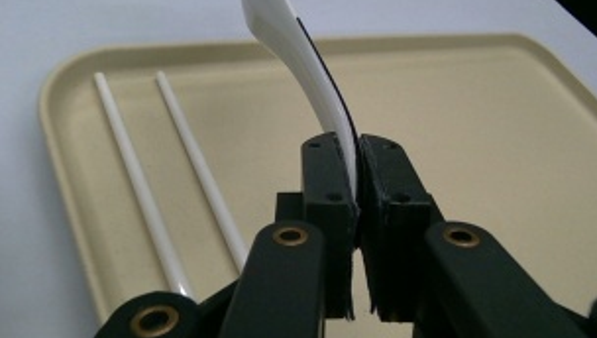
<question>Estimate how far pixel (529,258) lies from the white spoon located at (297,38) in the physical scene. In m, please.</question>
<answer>Close to 0.174 m.</answer>
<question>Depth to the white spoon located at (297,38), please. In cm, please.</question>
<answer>The depth is 11.2 cm.</answer>
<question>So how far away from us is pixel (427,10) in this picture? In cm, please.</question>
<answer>Approximately 34.1 cm.</answer>
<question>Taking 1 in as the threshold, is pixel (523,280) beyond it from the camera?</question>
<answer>yes</answer>
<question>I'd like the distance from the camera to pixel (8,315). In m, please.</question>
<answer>Pixel (8,315) sits about 0.121 m away.</answer>
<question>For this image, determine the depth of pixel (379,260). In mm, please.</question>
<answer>It's 81 mm away.</answer>
